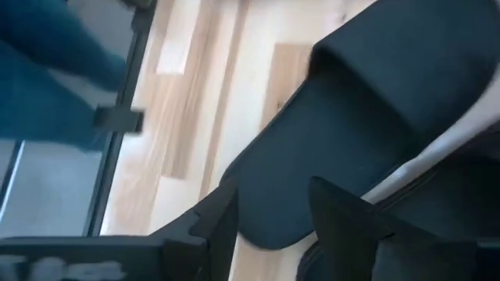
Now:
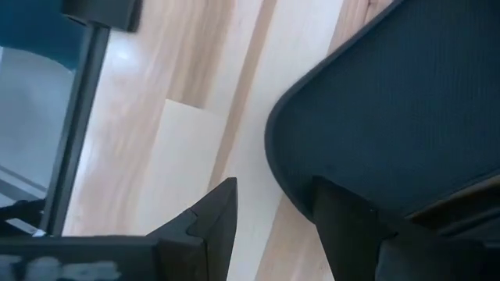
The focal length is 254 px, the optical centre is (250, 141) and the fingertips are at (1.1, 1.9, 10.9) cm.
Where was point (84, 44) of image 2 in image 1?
[106, 145]
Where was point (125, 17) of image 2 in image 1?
[133, 125]
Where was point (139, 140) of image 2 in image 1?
[143, 205]
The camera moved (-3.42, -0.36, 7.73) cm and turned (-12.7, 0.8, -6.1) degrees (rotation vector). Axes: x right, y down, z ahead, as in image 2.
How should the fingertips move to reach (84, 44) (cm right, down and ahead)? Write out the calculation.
Match in image 1: (106, 145)
Lens distortion: small
Without the rotation = (106, 145) rotated by (12.7, -0.8, 6.1) degrees = (101, 72)
Parallax in y = 72 − 44 = 28 px
Pixels from centre = 72 − 141 = -69 px
Depth = (focal length × move down − pixels from centre × move ahead) ÷ parallax = (254 × (-0.36) − (-69) × 7.73) ÷ 28 = (-91.44 − (-533.37)) ÷ 28 = 441.93 ÷ 28 = 15.8 cm
Right of the camera ≈ -10.4 cm
Down from the camera ≈ -6.2 cm
Offset = (right, down, depth) − fingertips = (-10.4, -6.2, 15.8) − (1.1, 1.9, 10.9) = (-11.5, -8.1, 4.9) cm
Between the fingers? no
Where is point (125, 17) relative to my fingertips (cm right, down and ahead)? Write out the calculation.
Match in image 1: (133, 125)
Lens distortion: small
Without the rotation = (133, 125) rotated by (12.7, -0.8, 6.1) degrees = (129, 53)
Parallax in y = 53 − 17 = 36 px
Pixels from centre = 53 − 141 = -88 px
Depth = (focal length × move down − pixels from centre × move ahead) ÷ parallax = (254 × (-0.36) − (-88) × 7.73) ÷ 36 = (-91.44 − (-680.24)) ÷ 36 = 588.8 ÷ 36 = 16.4 cm
Right of the camera ≈ -8.2 cm
Down from the camera ≈ -8.1 cm
Offset = (right, down, depth) − fingertips = (-8.2, -8.1, 16.4) − (1.1, 1.9, 10.9) = (-9.3, -10.0, 5.5) cm
Between the fingers? no
